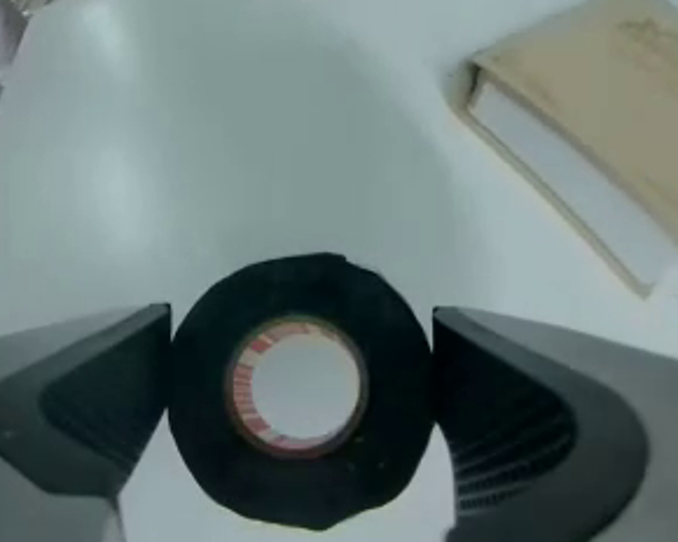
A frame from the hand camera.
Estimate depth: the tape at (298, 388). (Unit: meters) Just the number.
0.158
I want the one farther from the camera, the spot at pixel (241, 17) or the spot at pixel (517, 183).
spot at pixel (241, 17)
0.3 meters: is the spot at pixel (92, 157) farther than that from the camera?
no
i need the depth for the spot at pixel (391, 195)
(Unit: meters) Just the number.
0.183
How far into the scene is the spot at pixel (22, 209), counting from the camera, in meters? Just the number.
0.186
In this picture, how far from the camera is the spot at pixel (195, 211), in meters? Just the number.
0.184
